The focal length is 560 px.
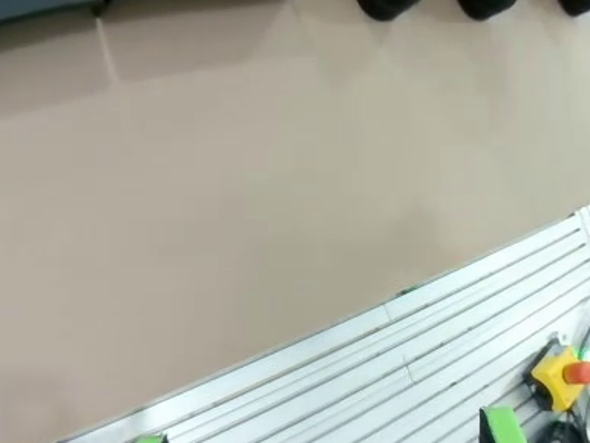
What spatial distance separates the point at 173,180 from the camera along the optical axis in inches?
19.93

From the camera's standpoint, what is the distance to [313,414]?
651mm

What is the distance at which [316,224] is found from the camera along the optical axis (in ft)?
1.827

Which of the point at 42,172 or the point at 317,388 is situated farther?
the point at 317,388

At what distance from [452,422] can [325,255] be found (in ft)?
1.187

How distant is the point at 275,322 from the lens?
0.514m

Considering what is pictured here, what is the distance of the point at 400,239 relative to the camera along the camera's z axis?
1.952ft

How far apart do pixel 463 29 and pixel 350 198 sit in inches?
13.13

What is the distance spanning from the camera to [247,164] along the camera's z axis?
540 mm

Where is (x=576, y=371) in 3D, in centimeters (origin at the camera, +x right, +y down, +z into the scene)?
(42.0, 21.7, 73.7)

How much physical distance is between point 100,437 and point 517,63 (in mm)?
742

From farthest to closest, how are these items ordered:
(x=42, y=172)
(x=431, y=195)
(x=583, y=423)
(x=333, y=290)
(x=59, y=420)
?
(x=583, y=423) > (x=431, y=195) > (x=333, y=290) > (x=42, y=172) > (x=59, y=420)

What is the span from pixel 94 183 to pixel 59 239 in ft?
0.196

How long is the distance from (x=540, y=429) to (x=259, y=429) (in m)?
0.480

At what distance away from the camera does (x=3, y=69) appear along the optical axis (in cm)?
45.9

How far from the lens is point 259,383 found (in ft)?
2.077

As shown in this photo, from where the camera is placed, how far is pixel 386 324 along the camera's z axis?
28.50 inches

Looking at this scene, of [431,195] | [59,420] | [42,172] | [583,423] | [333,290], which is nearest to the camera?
[59,420]

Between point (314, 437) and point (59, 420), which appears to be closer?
point (59, 420)

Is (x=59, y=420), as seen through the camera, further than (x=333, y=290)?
No

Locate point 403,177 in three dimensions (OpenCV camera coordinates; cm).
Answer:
(12.1, -5.1, 61.7)

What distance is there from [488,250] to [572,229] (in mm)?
392

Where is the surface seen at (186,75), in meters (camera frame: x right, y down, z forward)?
(-0.108, -0.145, 0.535)
